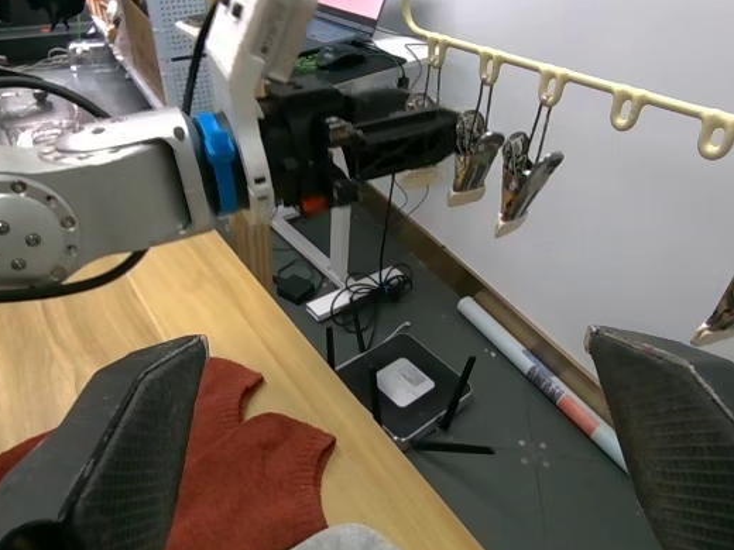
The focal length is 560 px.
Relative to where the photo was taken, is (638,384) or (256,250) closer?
(638,384)

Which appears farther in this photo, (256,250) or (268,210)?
(256,250)

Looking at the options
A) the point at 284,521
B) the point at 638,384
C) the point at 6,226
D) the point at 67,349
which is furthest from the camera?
the point at 67,349

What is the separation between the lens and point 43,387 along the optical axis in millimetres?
419

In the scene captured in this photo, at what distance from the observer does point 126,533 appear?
0.067m

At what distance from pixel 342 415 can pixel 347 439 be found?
2.2cm

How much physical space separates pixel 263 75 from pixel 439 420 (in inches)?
37.69

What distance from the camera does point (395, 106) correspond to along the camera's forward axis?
29.2cm

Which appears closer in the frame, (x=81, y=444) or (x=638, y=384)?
(x=81, y=444)

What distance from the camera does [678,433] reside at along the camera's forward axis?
0.255 feet

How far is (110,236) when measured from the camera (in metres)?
0.253

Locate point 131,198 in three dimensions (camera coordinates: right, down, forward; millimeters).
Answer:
(-109, -35, 252)

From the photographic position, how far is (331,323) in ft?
4.404

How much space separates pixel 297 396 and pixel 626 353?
348mm

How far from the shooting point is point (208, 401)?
0.403 meters

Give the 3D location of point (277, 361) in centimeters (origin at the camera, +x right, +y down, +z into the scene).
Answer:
(-7.3, 7.1, 44.7)

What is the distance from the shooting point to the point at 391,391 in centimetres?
114.3

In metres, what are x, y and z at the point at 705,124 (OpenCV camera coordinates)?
(0.132, -0.058, 0.217)

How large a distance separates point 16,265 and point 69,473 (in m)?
0.206

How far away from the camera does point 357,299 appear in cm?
138.2

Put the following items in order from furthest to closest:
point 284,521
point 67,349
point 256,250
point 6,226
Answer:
1. point 256,250
2. point 67,349
3. point 284,521
4. point 6,226

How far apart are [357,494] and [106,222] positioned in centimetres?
22.9

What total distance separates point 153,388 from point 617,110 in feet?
0.770
